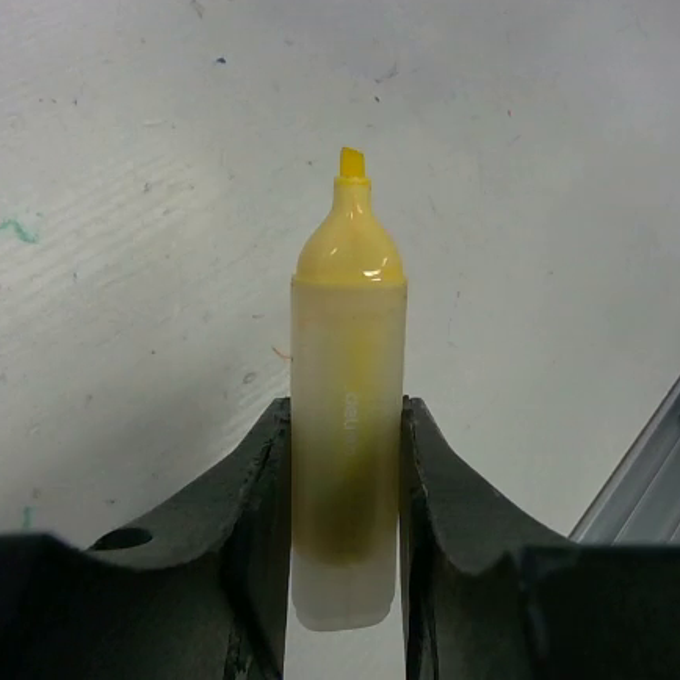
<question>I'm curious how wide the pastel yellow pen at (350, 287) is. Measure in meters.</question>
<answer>Somewhere near 0.023 meters.</answer>
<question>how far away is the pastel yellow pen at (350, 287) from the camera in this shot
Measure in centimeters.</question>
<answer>Close to 11.9 centimeters.</answer>
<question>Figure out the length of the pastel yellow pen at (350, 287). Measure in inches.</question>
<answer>About 4.0 inches.</answer>
